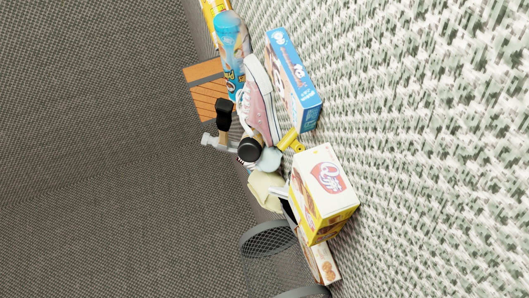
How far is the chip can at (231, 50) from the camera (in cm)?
91.8
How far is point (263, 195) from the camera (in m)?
1.010
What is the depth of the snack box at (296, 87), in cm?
60.8
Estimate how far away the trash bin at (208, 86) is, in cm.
111.4
